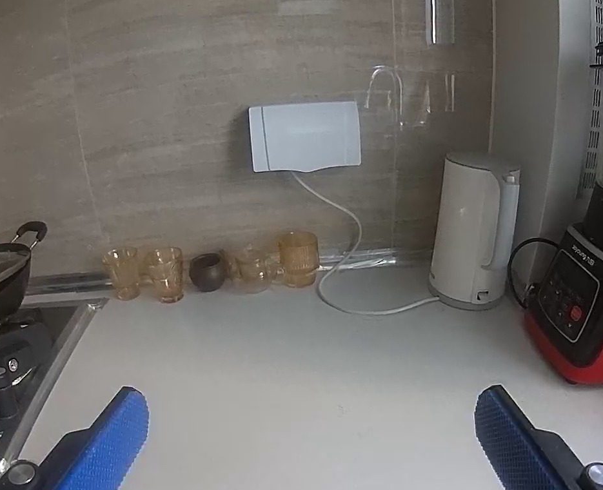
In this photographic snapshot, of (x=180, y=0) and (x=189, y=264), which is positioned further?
(x=189, y=264)

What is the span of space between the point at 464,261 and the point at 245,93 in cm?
47.2

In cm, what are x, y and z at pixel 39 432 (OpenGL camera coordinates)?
(-36.8, -25.1, -41.8)

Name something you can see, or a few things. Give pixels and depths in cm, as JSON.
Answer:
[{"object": "kettle", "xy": [473, 232], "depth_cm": 59.4}]

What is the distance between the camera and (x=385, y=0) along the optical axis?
602 mm

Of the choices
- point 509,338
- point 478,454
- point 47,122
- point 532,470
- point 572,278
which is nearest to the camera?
point 532,470

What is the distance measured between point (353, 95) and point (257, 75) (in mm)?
174

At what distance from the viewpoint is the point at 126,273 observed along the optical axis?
72.3cm

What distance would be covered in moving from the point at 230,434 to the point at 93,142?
0.58m

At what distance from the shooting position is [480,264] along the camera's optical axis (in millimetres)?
603

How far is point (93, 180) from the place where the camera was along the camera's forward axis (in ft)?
2.29

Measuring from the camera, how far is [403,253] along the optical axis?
2.639 ft

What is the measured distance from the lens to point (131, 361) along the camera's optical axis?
566 millimetres

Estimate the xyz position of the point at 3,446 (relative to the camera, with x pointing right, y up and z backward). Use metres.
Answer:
(-0.412, -0.262, -0.375)

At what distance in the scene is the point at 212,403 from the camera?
0.48 meters

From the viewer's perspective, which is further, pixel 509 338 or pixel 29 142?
pixel 29 142

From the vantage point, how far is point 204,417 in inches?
18.23

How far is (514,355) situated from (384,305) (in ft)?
0.79
